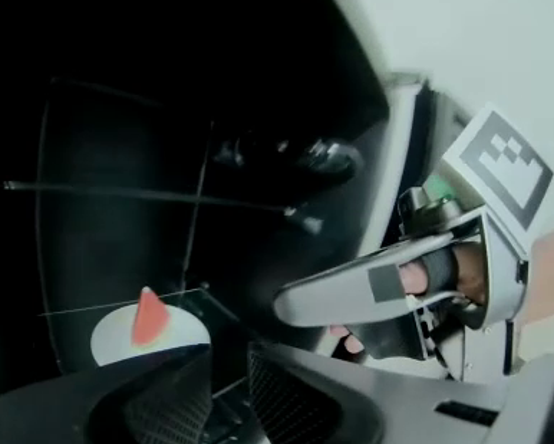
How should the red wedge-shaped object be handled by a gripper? It should be grasped gently by its sides, with only light pressure, so that it is not crushed or dropped.
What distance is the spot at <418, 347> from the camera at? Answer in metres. 0.130 meters
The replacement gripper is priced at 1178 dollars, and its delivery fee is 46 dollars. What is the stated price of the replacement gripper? 1178 dollars.
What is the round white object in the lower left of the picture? A white plate.
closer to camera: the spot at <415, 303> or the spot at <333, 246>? the spot at <415, 303>
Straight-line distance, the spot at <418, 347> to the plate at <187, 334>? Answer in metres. 0.279 meters
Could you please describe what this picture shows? The picture shows a red wedge resembling a slice of watermelon on a white plate over a dark surface, with gripper jaws at the bottom edge and a hand-held device bearing a black-and-white square marker on the right.
